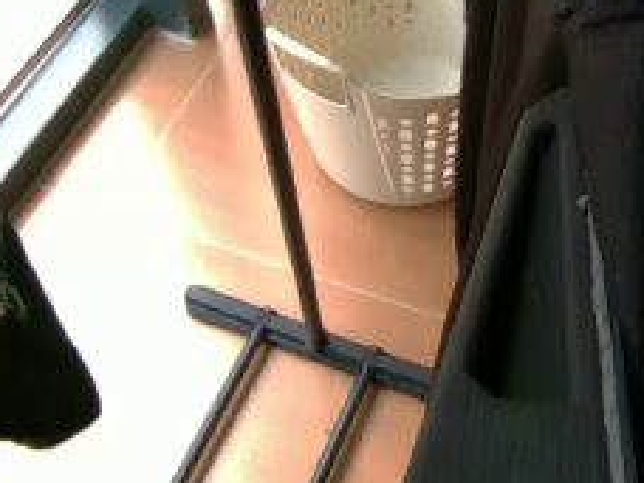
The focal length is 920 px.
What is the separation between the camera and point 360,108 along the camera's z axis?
1.187 m

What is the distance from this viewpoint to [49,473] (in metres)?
1.322

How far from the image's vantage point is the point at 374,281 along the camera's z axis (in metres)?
1.386

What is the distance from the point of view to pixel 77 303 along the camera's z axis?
144.5cm

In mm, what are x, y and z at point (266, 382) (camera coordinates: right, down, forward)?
(-66, 190, 1324)

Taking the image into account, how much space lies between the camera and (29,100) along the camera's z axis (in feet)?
5.113

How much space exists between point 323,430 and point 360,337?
140 millimetres

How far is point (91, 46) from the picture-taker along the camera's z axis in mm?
1608

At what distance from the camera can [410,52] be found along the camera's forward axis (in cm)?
155.1

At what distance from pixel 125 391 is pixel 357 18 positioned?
64.6 centimetres

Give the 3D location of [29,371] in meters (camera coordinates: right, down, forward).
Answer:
(-0.167, 0.075, 0.609)

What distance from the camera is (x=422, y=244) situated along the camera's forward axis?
1.407m

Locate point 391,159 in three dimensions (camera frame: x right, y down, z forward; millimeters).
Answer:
(99, -115, 1297)

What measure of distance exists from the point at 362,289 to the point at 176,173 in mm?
371

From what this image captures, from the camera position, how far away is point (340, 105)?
120.5 centimetres
